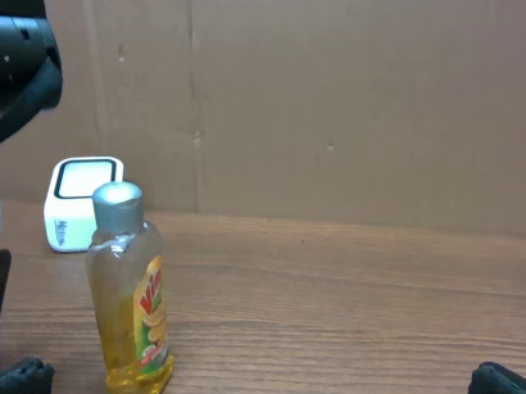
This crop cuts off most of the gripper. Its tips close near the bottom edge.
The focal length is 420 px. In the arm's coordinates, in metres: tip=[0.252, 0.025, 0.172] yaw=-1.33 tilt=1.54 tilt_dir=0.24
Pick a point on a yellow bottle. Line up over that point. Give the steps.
Yellow bottle: pixel (125, 249)
Where the gripper would land: below the image
Gap right in the image ≈ -0.094 m
Gap up in the image ≈ 0.165 m
Image right, in the arm's axes = (cos(yaw), sin(yaw)) = (cos(-1.33), sin(-1.33)) = (0.238, -0.971)
Image up, in the arm's axes = (-sin(yaw), cos(yaw)) = (0.971, 0.238)
Move = gap right × image right + gap up × image up = -0.094 × (0.238, -0.971) + 0.165 × (0.971, 0.238) = (0.138, 0.131) m
Target = tip + move = (0.252, 0.025) + (0.138, 0.131) = (0.390, 0.156) m
Length of the move = √(0.138² + 0.131²) = 0.190 m
Lined up already (within 0.02 m)? 0.190 ≥ 0.02, so no
